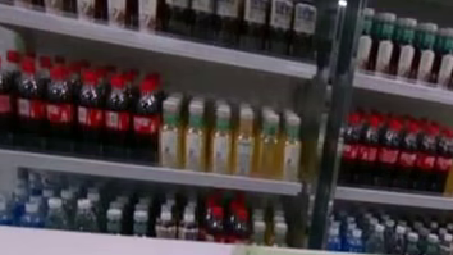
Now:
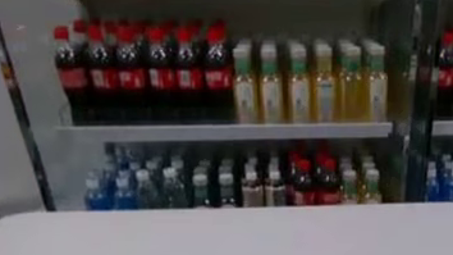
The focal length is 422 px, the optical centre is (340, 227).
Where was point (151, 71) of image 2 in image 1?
[80, 108]
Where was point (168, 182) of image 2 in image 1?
[81, 213]
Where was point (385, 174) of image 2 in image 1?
[293, 229]
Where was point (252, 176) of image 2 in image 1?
[167, 216]
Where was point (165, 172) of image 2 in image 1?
[80, 202]
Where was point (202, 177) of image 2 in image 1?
[117, 212]
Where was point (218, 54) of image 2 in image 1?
[148, 103]
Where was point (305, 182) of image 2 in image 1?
[217, 228]
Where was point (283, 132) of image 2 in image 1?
[201, 179]
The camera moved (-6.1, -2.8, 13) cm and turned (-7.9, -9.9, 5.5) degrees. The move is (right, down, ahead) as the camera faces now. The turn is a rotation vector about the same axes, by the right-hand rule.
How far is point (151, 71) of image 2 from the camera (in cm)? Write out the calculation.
Match in image 1: (80, 108)
Lens distortion: small
With the camera's turn undone = (80, 108) rotated by (7.9, 9.9, -5.5) degrees = (151, 78)
Disparity in y = 78 - 71 = 7 px, too small to triangulate
Depth by eye ≈ 106.4 cm
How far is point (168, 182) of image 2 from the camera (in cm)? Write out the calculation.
Match in image 1: (81, 213)
Lens distortion: small
With the camera's turn undone = (81, 213) rotated by (7.9, 9.9, -5.5) degrees = (168, 178)
Disparity in y = 178 - 182 = -4 px, too small to triangulate
Depth by eye ≈ 118.0 cm
